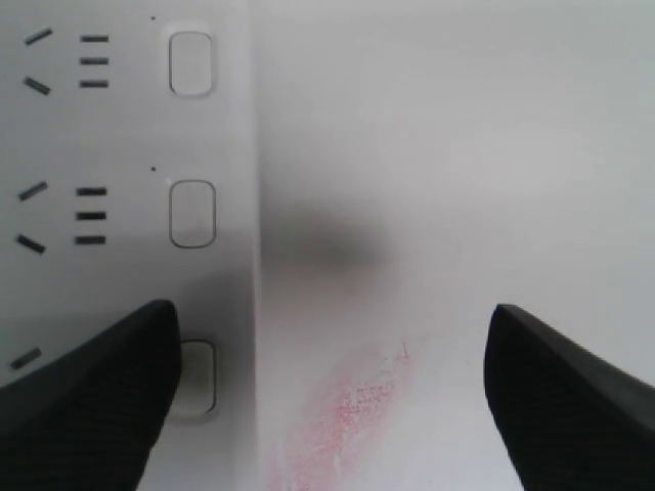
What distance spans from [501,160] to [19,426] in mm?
153

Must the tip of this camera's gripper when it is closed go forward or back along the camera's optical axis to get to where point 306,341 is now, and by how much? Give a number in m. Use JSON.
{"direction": "forward", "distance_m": 0.038}

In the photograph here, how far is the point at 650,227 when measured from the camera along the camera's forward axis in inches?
6.87

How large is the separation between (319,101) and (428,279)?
69 millimetres

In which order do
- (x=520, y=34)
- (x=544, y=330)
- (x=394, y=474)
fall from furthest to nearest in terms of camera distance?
(x=520, y=34) > (x=394, y=474) > (x=544, y=330)

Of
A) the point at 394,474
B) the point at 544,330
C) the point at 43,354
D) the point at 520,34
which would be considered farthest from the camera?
the point at 520,34

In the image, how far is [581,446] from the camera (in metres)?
0.081

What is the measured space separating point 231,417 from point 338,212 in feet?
0.227

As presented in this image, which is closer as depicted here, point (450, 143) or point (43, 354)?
point (43, 354)

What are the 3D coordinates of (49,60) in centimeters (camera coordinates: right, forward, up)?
(-7.3, 13.5, 4.4)

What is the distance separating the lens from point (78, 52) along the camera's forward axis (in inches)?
5.34

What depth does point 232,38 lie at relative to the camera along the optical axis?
0.142 m

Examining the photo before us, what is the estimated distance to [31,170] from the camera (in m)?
0.133

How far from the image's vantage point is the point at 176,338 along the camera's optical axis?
4.70 inches

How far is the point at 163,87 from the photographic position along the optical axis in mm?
138

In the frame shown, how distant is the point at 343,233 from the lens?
163mm

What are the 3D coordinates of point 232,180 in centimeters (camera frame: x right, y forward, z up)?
(-2.6, 14.0, 1.3)

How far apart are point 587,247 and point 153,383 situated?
143 millimetres

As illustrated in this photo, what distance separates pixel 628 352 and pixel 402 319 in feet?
0.251

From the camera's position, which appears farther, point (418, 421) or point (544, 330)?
point (418, 421)

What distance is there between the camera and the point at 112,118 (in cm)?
13.6

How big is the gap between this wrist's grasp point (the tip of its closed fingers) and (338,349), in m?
0.039

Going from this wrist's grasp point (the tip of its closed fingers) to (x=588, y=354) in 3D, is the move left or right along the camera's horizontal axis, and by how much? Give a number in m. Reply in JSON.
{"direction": "right", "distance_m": 0.047}

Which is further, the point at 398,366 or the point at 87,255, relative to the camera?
the point at 398,366

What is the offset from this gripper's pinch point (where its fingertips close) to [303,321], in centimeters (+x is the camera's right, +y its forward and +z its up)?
(-0.9, 3.9, 0.4)

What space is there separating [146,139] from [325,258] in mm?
64

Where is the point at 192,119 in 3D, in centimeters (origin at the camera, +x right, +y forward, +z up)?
(-3.7, 13.9, 2.9)
